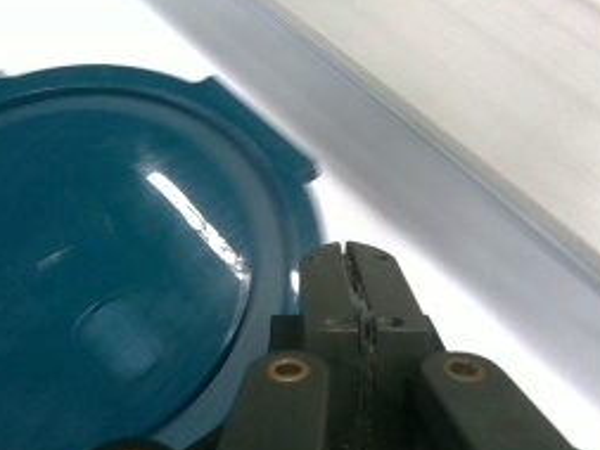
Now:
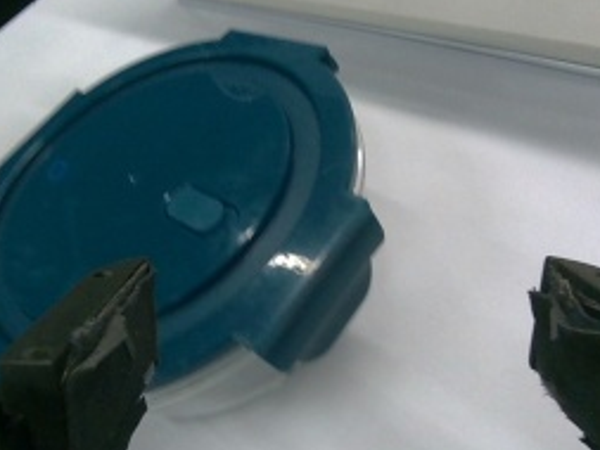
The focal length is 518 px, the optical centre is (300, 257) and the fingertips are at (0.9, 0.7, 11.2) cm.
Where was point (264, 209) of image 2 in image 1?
[201, 376]
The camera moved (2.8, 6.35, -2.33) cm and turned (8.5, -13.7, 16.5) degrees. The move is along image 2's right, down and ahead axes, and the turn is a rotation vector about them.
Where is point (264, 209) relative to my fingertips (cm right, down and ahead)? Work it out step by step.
Same point in image 1: (201, 376)
Lens distortion: small
Corrected for the turn = (201, 376) rotated by (-8.5, 13.7, -16.5) degrees = (373, 465)
Disparity in y = 465 − 209 = 256 px
Pixels from centre = 465 − 257 = 208 px
Depth = (focal length × move down − pixels from centre × move ahead) ÷ disparity = (518 × 6.35 − 208 × (-2.33)) ÷ 256 = (3289.3 − (-484.64)) ÷ 256 = 3773.94 ÷ 256 = 14.7 cm
Right of the camera = (x − centre x) × depth ÷ focal length = (264 − 300) × 14.7 ÷ 518 = -1.0 cm
Down from the camera = (y − centre y) × depth ÷ focal length = (209 − 257) × 14.7 ÷ 518 = -1.4 cm
From the fingertips = (right, down, depth) − fingertips = (-1.0, -1.4, 14.7) − (0.9, 0.7, 11.2) = (-1.9, -2.1, 3.5) cm
If I closed now, would that point be between the fingertips? no
